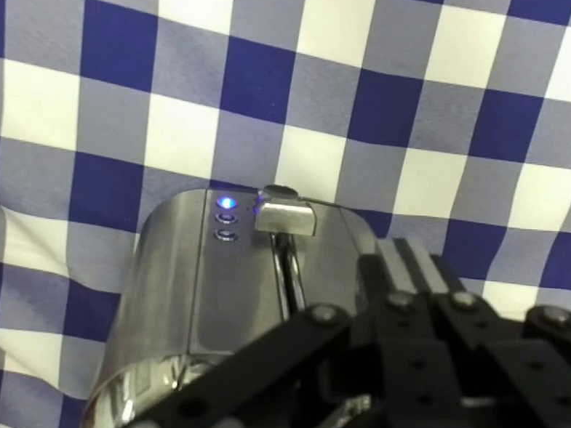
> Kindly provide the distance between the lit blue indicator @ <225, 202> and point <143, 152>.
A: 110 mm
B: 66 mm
B
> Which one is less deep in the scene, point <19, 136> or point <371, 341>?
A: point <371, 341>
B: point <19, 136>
A
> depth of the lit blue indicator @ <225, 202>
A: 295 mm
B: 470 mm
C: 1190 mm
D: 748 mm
A
